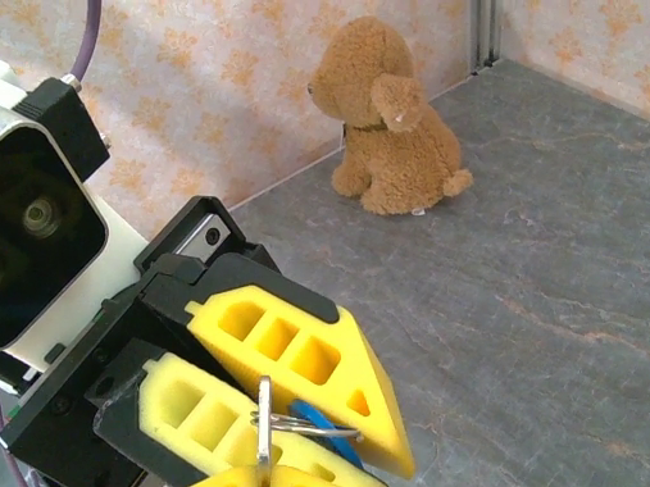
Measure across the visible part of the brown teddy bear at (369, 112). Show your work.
Physical size ≈ 22.6 cm
Endpoints: (333, 40), (419, 211)
Apparent size = sqrt((419 - 333)^2 + (211 - 40)^2) = 191 px
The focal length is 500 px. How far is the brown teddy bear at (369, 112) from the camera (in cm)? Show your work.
Distance from the camera = focal length * physical size / apparent size = 500 * 22.6 / 191 = 59.2 cm
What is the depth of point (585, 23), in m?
0.664
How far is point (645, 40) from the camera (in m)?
0.604
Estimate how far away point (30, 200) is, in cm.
11.2
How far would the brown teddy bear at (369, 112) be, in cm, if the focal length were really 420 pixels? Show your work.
Distance from the camera = focal length * physical size / apparent size = 420 * 22.6 / 191 = 49.7 cm
